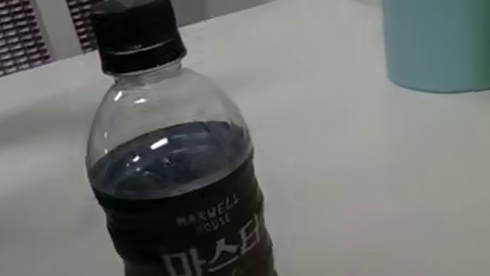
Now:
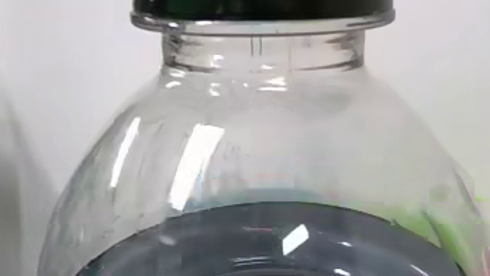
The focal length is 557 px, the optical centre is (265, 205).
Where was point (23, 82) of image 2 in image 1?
out of view
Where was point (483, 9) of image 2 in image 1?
out of view
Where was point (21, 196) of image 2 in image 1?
out of view
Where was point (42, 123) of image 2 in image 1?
out of view
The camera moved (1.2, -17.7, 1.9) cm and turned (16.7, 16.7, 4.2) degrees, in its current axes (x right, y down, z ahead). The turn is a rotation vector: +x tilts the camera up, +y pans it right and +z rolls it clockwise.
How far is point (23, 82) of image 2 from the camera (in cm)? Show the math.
In image 1: out of view, so can't triangulate
Estimated depth ≈ 116.2 cm
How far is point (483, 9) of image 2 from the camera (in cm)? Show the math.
In image 1: out of view, so can't triangulate
Estimated depth ≈ 42.8 cm
